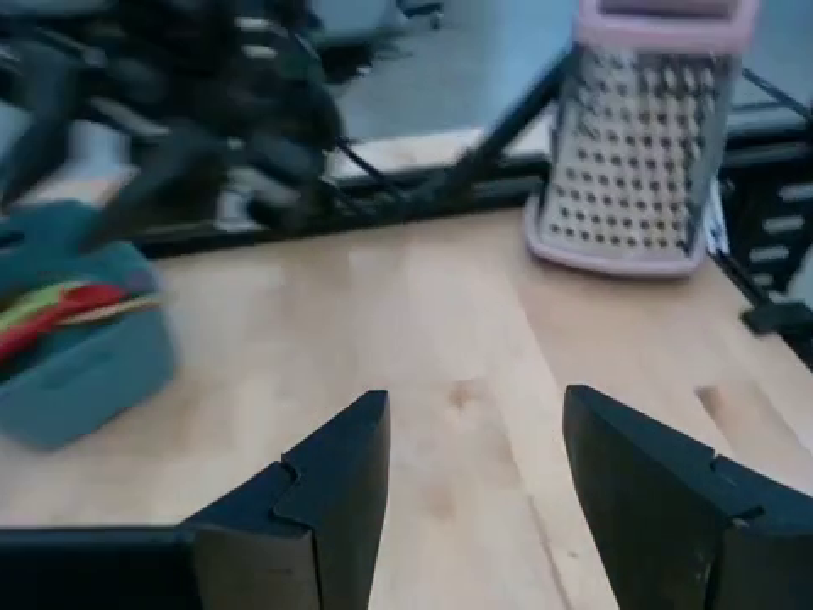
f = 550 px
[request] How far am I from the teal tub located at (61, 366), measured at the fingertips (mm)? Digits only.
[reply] 330
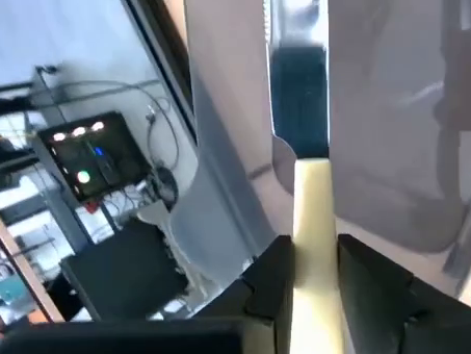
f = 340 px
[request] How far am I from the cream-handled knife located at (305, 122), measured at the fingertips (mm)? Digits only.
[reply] 40
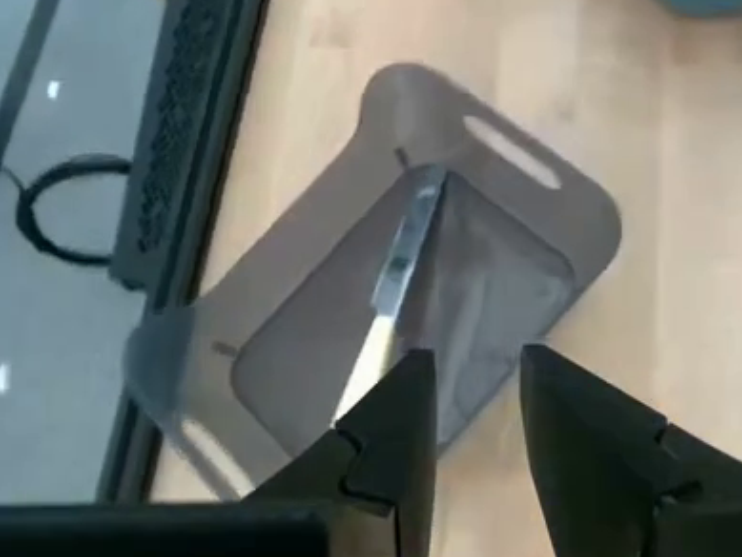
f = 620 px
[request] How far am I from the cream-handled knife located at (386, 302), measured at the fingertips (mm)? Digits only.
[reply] 198
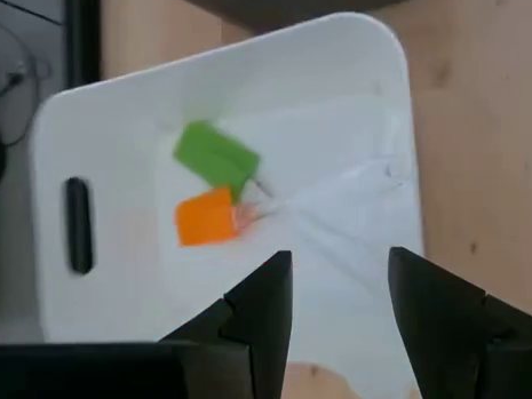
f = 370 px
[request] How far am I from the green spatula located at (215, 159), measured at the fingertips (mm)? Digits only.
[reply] 165
